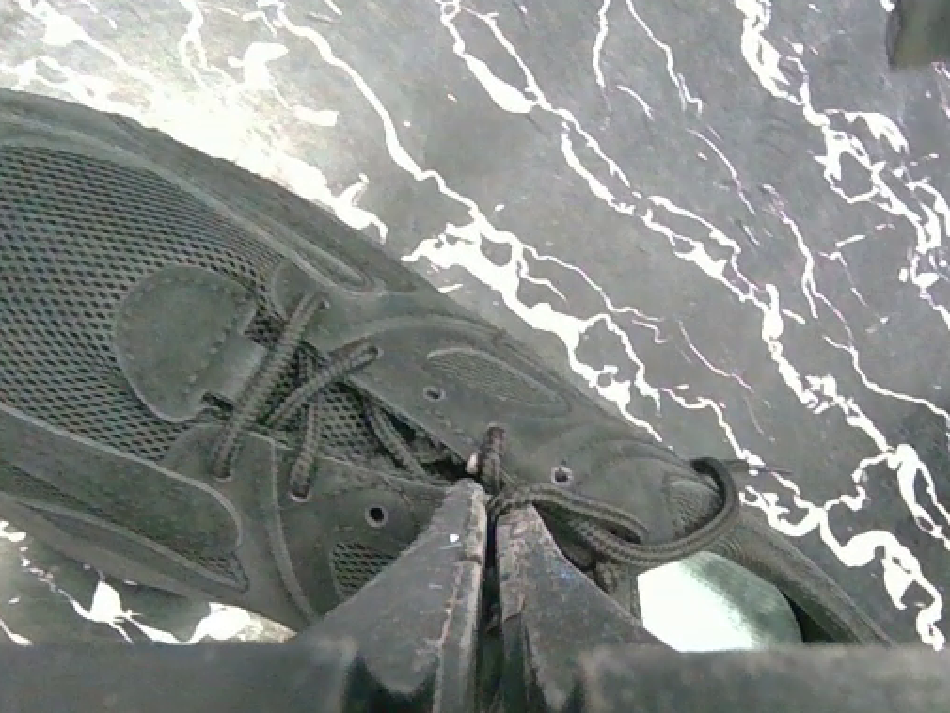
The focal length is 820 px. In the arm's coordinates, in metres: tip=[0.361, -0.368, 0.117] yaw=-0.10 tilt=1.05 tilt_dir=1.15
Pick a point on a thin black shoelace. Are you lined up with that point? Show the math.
Thin black shoelace: at (597, 522)
Spot straight below the gripper: (331, 497)
Gap right in the image ≈ 0.022 m
Gap up in the image ≈ -0.004 m
Image right, in the arm's axes = (cos(yaw), sin(yaw)) = (cos(-0.10), sin(-0.10)) = (0.995, -0.100)
Image up, in the arm's axes = (-sin(yaw), cos(yaw)) = (0.100, 0.995)
Move = gap right × image right + gap up × image up = 0.022 × (0.995, -0.100) + (-0.004) × (0.100, 0.995) = (0.021, -0.006) m
Goal = tip + move = (0.361, -0.368) + (0.021, -0.006) = (0.382, -0.374) m
Length of the move = √(0.021² + (-0.006)²) = 0.022 m
Lined up (within 0.02 m)? 0.022 ≥ 0.02, so no
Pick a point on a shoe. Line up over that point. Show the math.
Shoe: at (115, 330)
Spot straight below the gripper: (331, 497)
Gap right in the image ≈ -0.062 m
Gap up in the image ≈ 0.031 m
Image right, in the arm's axes = (cos(yaw), sin(yaw)) = (cos(-0.10), sin(-0.10)) = (0.995, -0.100)
Image up, in the arm's axes = (-sin(yaw), cos(yaw)) = (0.100, 0.995)
Move = gap right × image right + gap up × image up = -0.062 × (0.995, -0.100) + 0.031 × (0.100, 0.995) = (-0.059, 0.037) m
Goal = tip + move = (0.361, -0.368) + (-0.059, 0.037) = (0.302, -0.331) m
Length of the move = √((-0.059)² + 0.037²) = 0.070 m
Lined up to begin with (within 0.02 m)? 0.070 ≥ 0.02, so no
